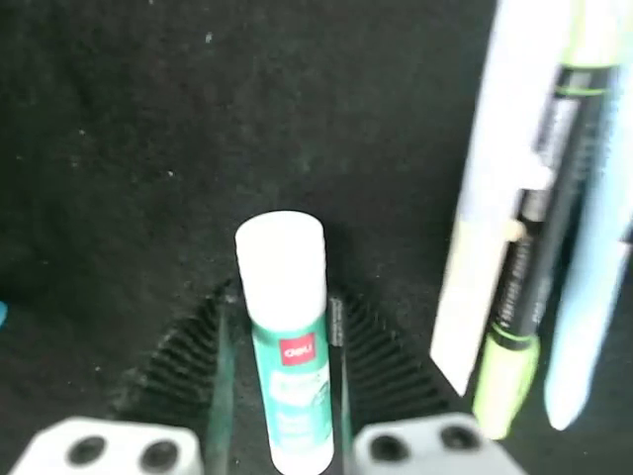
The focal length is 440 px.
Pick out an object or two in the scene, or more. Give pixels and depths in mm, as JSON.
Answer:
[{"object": "pale blue pen", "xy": [593, 286], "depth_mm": 116}, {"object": "white pen", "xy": [485, 198], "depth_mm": 107}, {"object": "green highlighter", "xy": [524, 286], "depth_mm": 115}]

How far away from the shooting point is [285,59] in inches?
3.86

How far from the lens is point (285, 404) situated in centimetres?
12.8

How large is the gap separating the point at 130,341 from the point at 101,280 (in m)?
0.024

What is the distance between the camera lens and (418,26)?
0.093 metres

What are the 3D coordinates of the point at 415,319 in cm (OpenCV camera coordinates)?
(2.7, 2.4, 13.2)

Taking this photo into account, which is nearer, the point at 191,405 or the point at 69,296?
the point at 191,405

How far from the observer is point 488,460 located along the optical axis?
2.93 inches

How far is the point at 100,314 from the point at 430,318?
0.100 m

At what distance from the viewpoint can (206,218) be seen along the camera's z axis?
11.9cm

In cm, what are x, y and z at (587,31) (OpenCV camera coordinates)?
(5.1, -4.1, 8.8)

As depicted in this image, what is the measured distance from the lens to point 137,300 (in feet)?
0.440

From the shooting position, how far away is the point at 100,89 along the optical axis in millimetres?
104

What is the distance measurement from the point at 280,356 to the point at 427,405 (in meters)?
0.047

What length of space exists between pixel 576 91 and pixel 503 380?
8.1 centimetres

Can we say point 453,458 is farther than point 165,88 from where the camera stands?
No

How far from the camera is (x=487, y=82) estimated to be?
0.318ft

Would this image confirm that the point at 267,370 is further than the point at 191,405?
Yes
